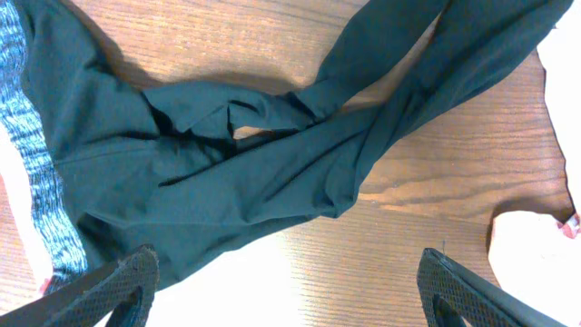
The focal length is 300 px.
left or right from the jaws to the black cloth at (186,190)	Left
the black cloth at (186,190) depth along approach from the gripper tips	17.6 centimeters
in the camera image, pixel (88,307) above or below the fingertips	Below
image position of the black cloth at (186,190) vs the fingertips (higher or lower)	Higher
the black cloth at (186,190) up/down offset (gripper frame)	Down 7.2 centimeters
